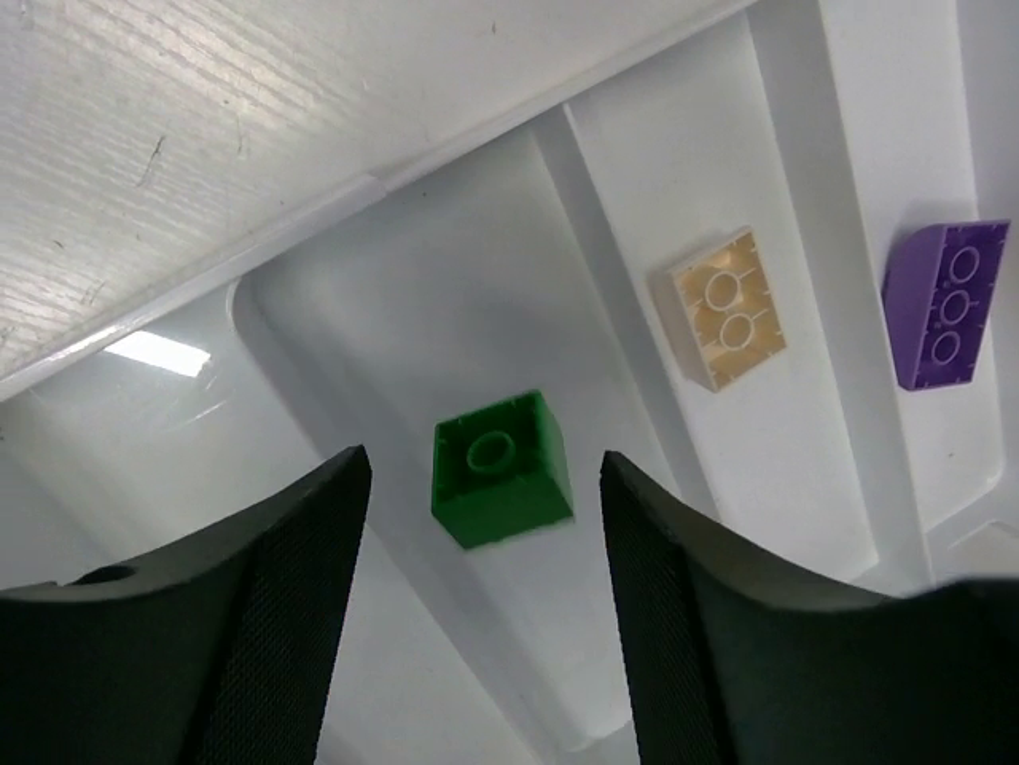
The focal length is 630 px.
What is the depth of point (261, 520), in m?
0.099
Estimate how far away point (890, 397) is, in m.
0.234
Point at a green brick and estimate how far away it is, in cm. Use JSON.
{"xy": [500, 478], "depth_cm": 14.2}
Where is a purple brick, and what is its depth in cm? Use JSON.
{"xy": [943, 271], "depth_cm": 22.8}
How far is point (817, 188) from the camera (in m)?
0.211
